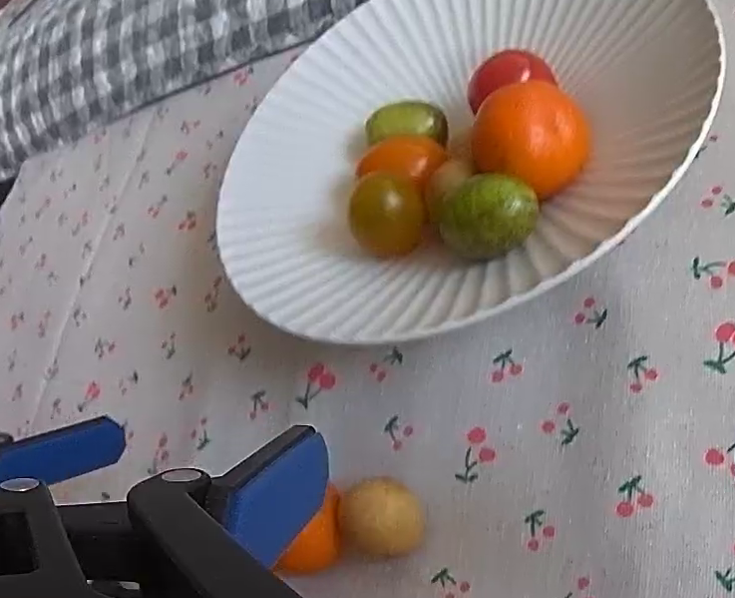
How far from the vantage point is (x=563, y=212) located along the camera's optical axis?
0.242 meters

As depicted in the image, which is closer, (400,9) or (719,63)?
(719,63)

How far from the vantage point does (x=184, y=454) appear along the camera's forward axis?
1.003 ft

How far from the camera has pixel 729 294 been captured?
0.216 metres

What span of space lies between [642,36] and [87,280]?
336mm

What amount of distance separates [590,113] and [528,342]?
3.75 inches

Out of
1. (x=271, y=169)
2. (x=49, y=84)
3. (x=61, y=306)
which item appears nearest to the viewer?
(x=271, y=169)

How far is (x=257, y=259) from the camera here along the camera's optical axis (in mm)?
290

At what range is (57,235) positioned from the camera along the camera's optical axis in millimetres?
487

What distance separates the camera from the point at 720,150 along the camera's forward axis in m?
0.247

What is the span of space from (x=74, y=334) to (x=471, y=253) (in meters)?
0.266

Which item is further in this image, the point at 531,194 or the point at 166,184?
the point at 166,184

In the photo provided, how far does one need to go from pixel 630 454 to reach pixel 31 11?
720 millimetres

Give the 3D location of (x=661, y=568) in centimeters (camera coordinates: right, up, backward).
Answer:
(7.6, -7.5, -18.2)

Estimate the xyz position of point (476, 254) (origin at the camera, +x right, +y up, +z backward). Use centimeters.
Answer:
(3.5, 1.5, -24.0)

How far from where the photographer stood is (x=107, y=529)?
0.088m

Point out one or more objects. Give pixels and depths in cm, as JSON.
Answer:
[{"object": "large orange mandarin", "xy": [531, 139], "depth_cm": 23.7}]

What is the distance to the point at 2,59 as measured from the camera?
24.00 inches
